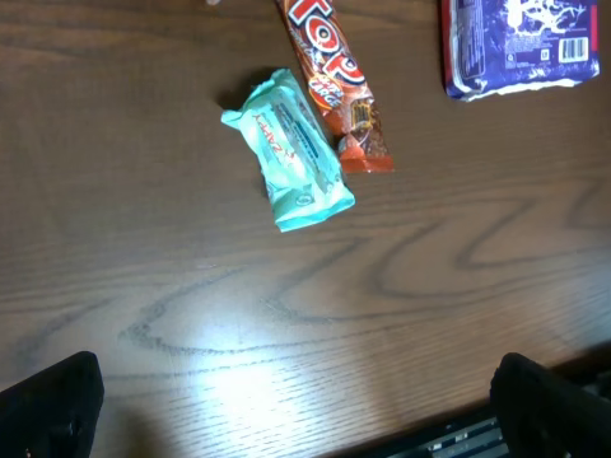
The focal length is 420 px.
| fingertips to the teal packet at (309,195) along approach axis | 0.224 m |
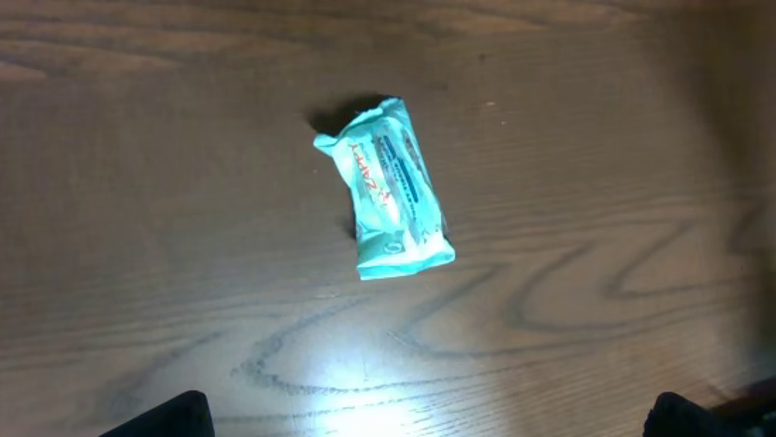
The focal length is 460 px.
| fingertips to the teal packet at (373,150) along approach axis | 0.229 m |
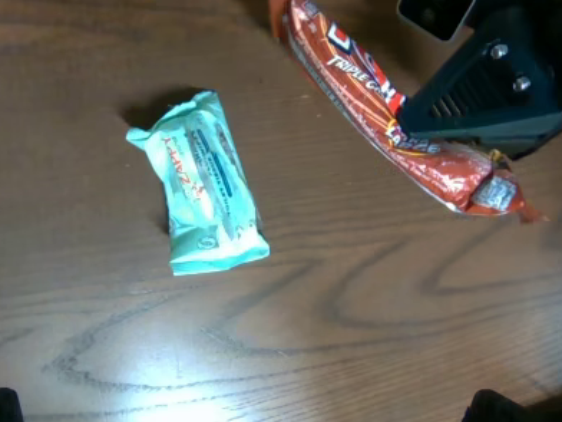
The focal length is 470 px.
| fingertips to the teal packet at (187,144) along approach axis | 0.229 m |
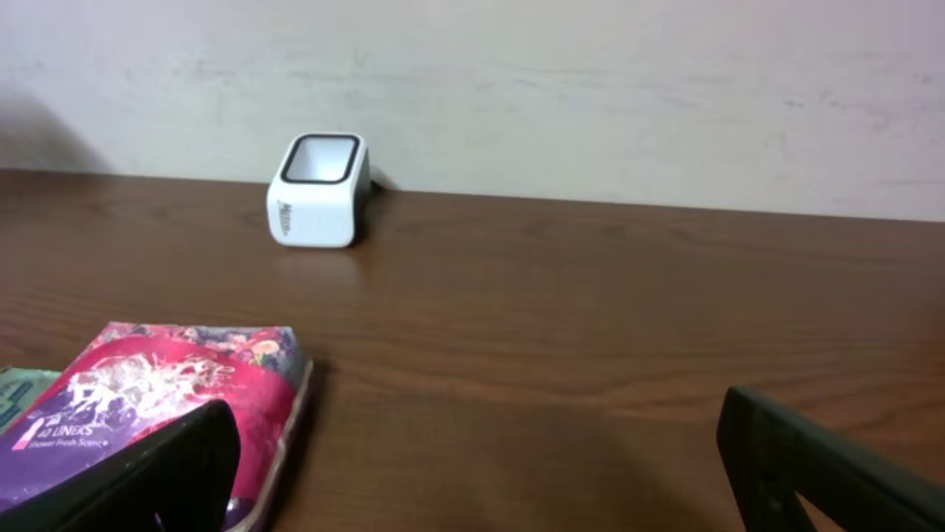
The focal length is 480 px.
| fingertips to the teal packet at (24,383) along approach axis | 0.152 m |
